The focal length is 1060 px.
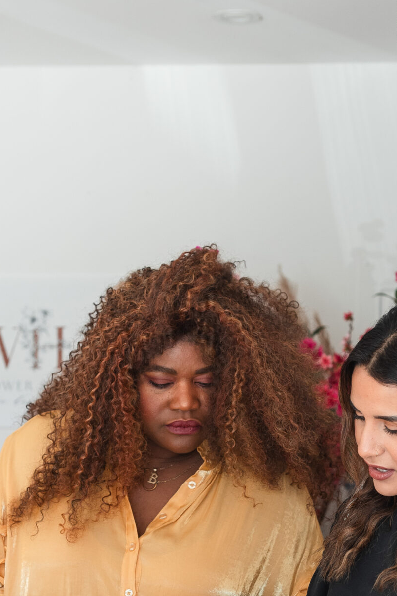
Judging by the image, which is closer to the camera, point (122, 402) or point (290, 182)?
point (122, 402)

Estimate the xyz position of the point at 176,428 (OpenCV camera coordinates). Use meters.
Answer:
(-0.04, 0.23, 1.89)

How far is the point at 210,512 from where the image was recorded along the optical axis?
1.89 metres

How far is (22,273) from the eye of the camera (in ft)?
11.5

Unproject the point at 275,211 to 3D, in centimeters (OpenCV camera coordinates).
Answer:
(25, -28, 348)

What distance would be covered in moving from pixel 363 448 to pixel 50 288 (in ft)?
7.08

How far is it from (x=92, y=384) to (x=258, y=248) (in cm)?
164

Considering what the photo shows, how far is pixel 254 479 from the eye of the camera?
1936mm

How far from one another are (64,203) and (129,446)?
5.81 ft

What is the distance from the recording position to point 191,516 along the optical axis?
188 cm

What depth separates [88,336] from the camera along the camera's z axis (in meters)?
2.00

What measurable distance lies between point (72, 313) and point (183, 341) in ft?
5.43

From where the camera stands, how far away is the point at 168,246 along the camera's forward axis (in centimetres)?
351

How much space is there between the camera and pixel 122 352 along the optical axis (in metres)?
1.88

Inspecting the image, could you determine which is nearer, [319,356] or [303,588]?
[303,588]

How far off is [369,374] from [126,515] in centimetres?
60

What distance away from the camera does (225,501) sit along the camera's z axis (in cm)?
191

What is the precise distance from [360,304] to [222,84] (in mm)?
843

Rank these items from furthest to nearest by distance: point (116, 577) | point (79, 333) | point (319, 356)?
point (79, 333) → point (319, 356) → point (116, 577)

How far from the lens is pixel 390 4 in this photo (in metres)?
3.02

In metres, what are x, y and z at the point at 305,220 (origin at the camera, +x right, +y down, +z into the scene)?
(0.35, -0.25, 3.47)

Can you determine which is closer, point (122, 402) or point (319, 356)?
point (122, 402)

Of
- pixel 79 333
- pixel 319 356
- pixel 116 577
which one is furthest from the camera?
pixel 79 333
